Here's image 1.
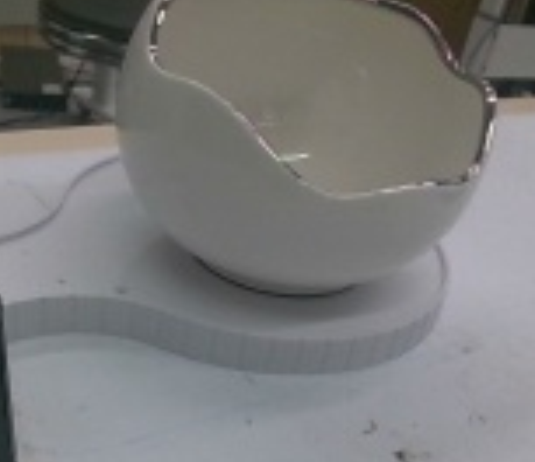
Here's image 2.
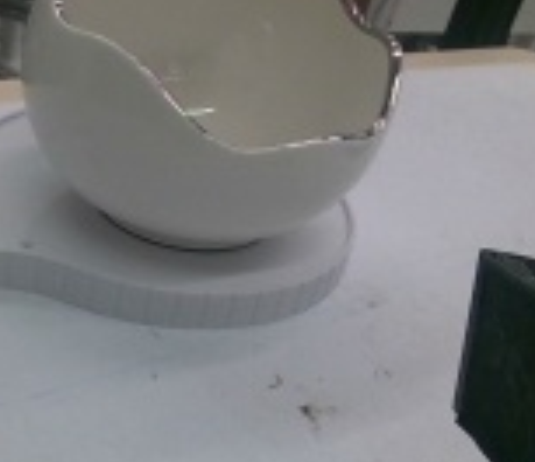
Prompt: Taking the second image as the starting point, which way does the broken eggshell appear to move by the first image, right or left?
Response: Right.

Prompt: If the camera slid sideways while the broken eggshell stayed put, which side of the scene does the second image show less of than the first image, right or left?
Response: Left.

